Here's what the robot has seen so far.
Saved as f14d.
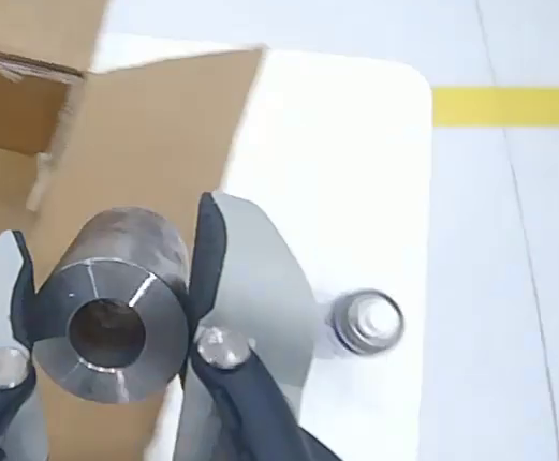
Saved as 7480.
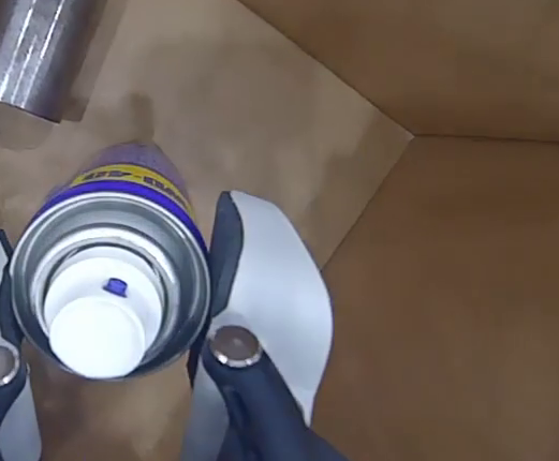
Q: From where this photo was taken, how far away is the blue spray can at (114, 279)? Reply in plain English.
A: Looking through the camera, the blue spray can at (114, 279) is about 3.6 in away.
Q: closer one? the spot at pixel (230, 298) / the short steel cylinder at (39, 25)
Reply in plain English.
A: In this photo, of the spot at pixel (230, 298) and the short steel cylinder at (39, 25), the one closer to the camera is the spot at pixel (230, 298).
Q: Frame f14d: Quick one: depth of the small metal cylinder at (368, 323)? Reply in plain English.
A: The depth of the small metal cylinder at (368, 323) is 14.5 in.
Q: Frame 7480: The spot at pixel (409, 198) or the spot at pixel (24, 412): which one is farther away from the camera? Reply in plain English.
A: Of the spot at pixel (409, 198) and the spot at pixel (24, 412), the one with the larger depth is the spot at pixel (409, 198).
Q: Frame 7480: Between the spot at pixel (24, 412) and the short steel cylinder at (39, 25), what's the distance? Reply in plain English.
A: Taking depth into account, the spot at pixel (24, 412) and the short steel cylinder at (39, 25) are 5.4 in apart.
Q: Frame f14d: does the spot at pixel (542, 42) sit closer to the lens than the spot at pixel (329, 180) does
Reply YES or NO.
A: NO
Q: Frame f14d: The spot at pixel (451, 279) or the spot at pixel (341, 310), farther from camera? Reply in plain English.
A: Seen from the camera, of the spot at pixel (451, 279) and the spot at pixel (341, 310) the further one is the spot at pixel (451, 279).
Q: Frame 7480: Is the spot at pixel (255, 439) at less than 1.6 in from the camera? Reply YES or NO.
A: NO
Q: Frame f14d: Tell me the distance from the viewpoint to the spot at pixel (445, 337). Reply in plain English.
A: Looking through the camera, the spot at pixel (445, 337) is about 43.4 in away.
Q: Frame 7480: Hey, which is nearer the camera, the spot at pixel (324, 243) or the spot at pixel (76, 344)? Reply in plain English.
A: In the depth comparison of the spot at pixel (324, 243) and the spot at pixel (76, 344), the closer one is the spot at pixel (76, 344).
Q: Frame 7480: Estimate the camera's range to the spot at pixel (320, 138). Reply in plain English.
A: The camera is separated from the spot at pixel (320, 138) by 9.9 in.
